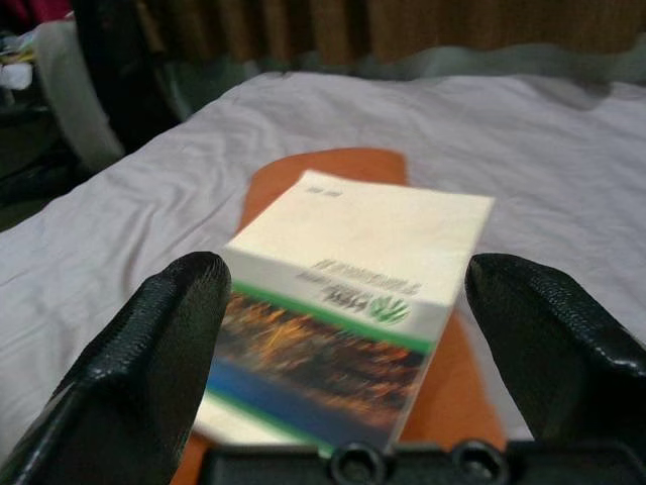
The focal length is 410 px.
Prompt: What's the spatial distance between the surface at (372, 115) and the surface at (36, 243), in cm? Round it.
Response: 64 centimeters

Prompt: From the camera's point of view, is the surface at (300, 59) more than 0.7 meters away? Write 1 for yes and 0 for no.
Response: 1

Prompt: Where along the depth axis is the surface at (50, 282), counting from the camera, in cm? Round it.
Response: 54 centimeters

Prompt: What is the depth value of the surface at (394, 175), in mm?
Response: 503 millimeters

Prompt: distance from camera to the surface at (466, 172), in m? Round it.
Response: 0.63 meters

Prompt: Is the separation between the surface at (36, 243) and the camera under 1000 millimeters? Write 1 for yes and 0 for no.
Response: 1

